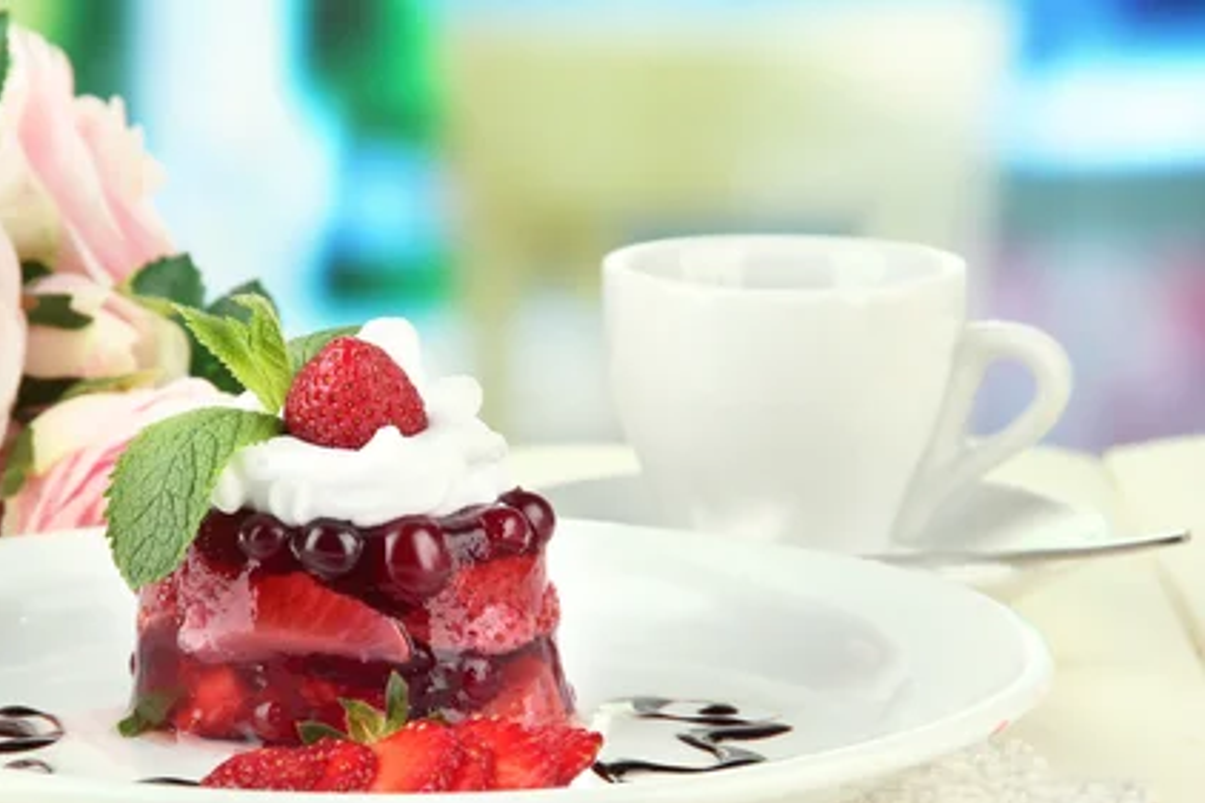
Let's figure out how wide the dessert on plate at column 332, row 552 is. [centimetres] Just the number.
7
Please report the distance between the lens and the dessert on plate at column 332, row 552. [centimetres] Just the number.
66
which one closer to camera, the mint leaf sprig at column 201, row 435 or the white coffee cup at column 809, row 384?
mint leaf sprig
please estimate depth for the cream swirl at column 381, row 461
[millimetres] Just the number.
661
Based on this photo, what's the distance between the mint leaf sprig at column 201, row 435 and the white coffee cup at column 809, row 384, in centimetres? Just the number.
18
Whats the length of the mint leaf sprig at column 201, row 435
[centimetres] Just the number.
5
